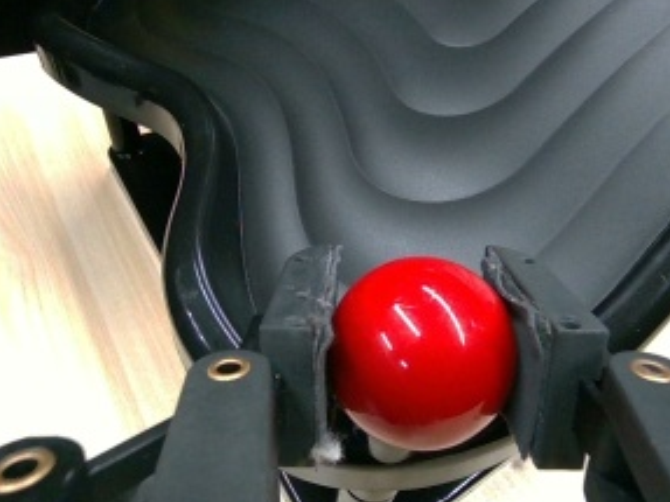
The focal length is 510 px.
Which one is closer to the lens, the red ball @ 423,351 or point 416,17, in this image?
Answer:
the red ball @ 423,351
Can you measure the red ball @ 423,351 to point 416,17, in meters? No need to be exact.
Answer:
around 0.16 m
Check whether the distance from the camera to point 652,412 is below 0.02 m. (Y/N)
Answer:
N
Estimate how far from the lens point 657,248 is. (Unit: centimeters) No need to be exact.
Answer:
around 12 cm
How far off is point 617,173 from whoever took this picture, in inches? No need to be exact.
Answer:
around 6 in
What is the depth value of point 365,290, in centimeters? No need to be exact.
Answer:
around 9 cm
